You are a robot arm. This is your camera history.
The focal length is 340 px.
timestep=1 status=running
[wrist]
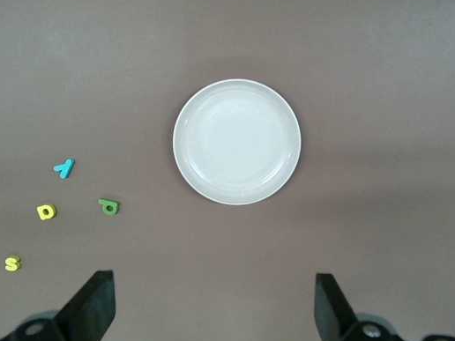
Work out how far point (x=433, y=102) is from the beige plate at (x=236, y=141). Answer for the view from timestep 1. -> 32.2 centimeters
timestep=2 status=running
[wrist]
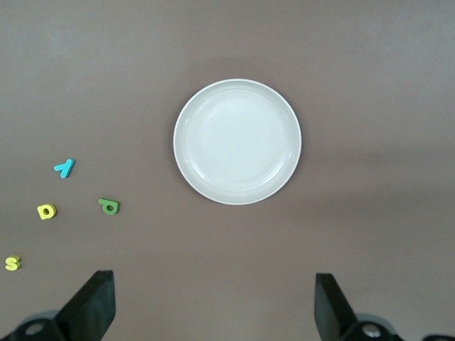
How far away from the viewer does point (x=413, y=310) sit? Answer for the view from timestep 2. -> 60.9 centimeters
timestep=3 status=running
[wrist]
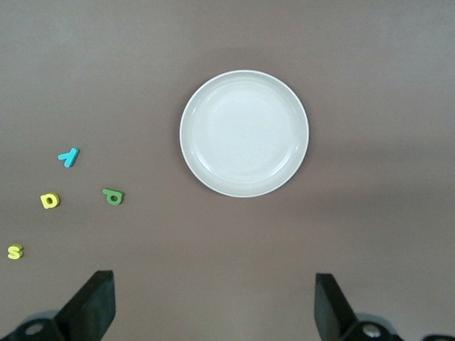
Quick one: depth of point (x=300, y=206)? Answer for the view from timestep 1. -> 57.3 centimeters
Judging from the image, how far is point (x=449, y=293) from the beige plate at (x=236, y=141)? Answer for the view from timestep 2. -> 46.8 centimeters
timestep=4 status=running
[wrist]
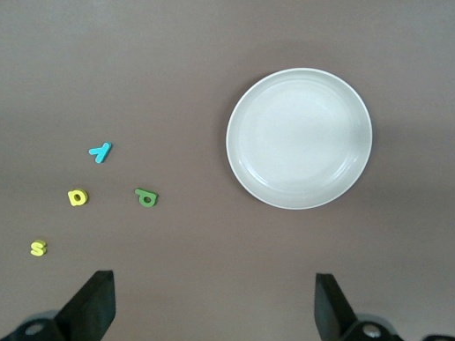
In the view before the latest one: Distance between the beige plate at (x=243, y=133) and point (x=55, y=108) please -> 30.1 centimeters
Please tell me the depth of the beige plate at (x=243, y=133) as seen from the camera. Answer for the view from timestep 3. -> 54.0 centimeters
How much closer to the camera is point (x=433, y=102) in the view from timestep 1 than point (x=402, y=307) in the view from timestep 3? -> 8.5 centimeters
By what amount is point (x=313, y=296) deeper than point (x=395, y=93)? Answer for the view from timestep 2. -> 8.3 centimeters
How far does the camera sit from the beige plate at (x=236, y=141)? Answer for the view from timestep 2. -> 54.7 centimeters
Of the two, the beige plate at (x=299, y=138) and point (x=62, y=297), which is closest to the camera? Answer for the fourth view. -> the beige plate at (x=299, y=138)
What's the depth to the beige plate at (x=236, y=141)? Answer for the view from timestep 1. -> 54.7 centimeters
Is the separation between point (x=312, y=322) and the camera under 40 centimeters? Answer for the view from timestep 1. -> no
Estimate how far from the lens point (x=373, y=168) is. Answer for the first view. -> 55.4 centimeters
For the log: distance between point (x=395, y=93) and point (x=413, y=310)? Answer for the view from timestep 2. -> 39.0 centimeters
